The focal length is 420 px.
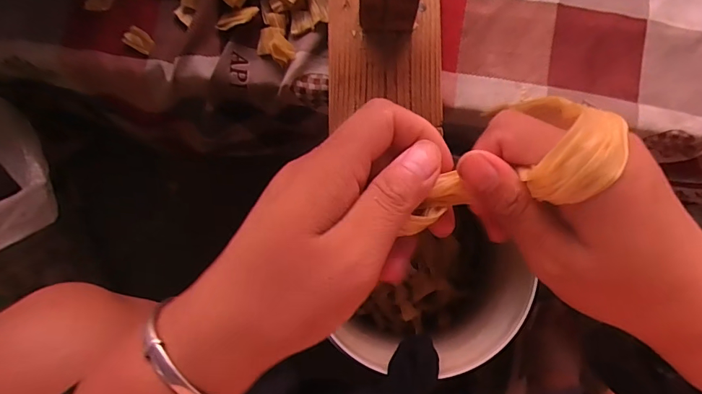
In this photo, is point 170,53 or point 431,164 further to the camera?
point 170,53

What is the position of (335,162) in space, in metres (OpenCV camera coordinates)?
(-0.006, -0.014, 0.164)

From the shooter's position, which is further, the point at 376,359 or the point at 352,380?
the point at 376,359

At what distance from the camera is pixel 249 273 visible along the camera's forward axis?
0.15 m

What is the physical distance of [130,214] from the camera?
2.406 ft

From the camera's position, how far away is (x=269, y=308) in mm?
153

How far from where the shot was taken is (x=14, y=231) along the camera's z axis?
13.48 inches

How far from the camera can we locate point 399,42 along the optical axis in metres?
0.32

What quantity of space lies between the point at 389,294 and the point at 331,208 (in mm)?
428

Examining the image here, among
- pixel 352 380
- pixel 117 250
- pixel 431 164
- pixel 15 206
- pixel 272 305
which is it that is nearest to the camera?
pixel 272 305

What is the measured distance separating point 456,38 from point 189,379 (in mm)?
320

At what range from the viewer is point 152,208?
78.1cm

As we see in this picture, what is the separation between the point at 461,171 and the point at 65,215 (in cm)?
60.5

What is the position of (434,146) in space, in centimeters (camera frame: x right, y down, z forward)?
(3.5, -2.1, 17.7)

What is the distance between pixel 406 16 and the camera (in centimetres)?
30.0

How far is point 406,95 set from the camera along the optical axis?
0.32m

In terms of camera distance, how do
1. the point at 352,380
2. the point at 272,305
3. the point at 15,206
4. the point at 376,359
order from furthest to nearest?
1. the point at 376,359
2. the point at 352,380
3. the point at 15,206
4. the point at 272,305

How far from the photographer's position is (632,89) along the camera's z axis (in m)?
0.35

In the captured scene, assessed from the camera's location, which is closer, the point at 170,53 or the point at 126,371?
the point at 126,371

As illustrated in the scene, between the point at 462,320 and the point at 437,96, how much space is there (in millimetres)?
348

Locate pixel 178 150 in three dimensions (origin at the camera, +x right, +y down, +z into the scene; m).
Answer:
(-0.244, -0.066, 0.591)

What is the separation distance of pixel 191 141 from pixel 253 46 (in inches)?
8.74

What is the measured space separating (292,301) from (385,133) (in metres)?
0.08
